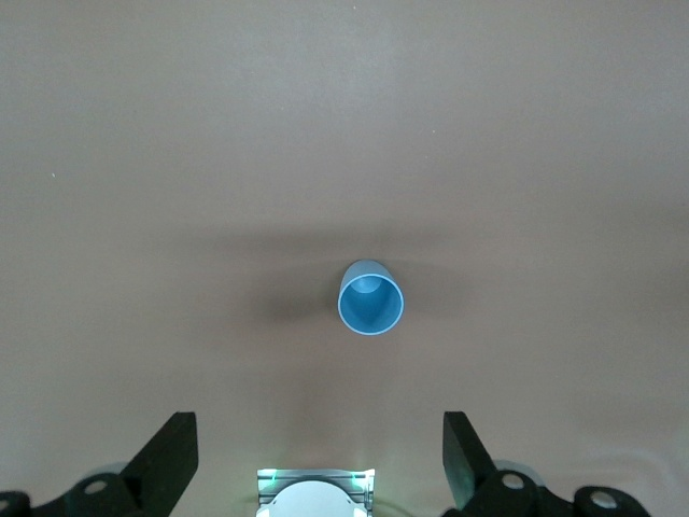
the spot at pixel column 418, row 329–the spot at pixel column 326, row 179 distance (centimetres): 26
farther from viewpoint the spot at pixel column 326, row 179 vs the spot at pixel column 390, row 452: spot at pixel column 390, row 452
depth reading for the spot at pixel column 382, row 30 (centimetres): 50
